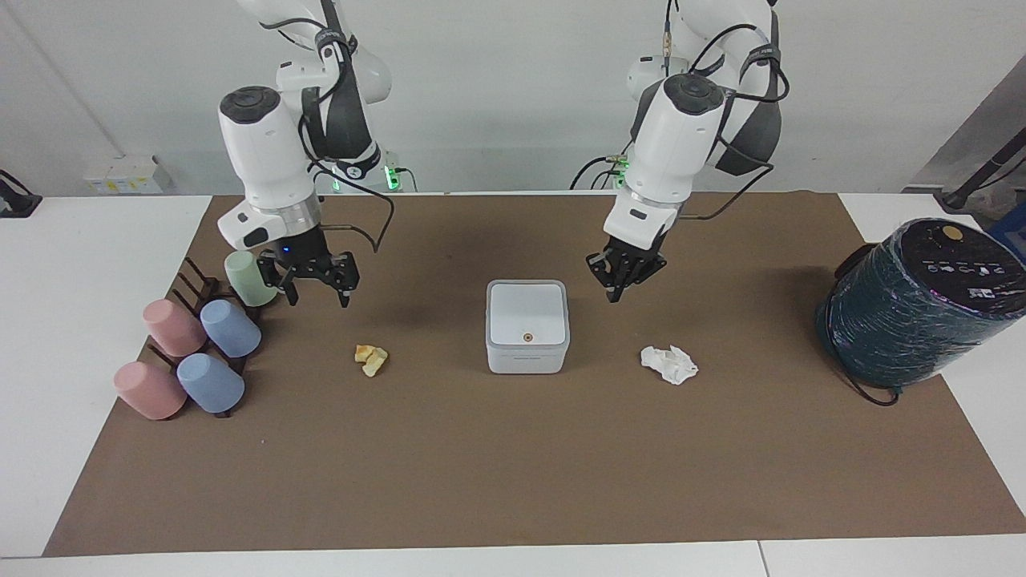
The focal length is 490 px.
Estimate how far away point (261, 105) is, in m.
0.576
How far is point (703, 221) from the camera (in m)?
1.192
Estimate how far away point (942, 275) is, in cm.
79.6
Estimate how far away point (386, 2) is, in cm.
145.8
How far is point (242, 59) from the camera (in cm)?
156.5
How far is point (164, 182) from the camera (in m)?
1.914
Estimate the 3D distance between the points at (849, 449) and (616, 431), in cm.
41.7
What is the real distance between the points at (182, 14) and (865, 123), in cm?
237.4
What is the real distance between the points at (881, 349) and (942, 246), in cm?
19.8
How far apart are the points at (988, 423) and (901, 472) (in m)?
0.228
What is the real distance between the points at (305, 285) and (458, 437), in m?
0.482
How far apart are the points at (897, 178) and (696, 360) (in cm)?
186.3
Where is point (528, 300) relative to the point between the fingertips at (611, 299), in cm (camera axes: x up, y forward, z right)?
-0.4, 10.2, -13.2
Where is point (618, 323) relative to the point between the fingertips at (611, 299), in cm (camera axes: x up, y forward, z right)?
-5.5, 22.1, 5.9
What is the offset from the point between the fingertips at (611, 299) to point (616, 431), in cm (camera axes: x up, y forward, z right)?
-24.2, 8.7, 2.6
